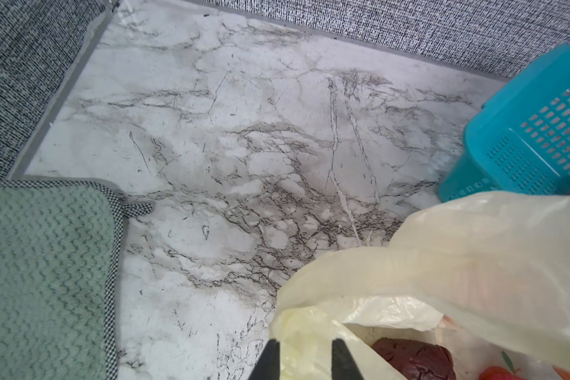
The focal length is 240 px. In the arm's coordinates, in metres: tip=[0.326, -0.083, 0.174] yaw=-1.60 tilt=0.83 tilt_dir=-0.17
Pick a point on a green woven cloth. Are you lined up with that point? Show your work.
Green woven cloth: pixel (36, 257)
Going straight down, the gripper lands at: (277, 324)
Gap right in the picture ≈ -0.229 m
Gap up in the picture ≈ 0.057 m
Picture right, in the arm's axes = (cos(yaw), sin(yaw)) = (cos(-1.60), sin(-1.60)) = (-0.029, -1.000)
Picture up, in the arm's axes = (-sin(yaw), cos(yaw)) = (1.000, -0.029)
Move = gap right · picture right + gap up · picture up = -0.229 · (-0.029, -1.000) + 0.057 · (1.000, -0.029) = (0.064, 0.227) m
Goal = tip + move = (0.326, -0.083) + (0.064, 0.227) = (0.390, 0.144) m
Length of the move = √(0.064² + 0.227²) = 0.236 m
Lined up (within 0.02 m)? 0.236 ≥ 0.02, so no
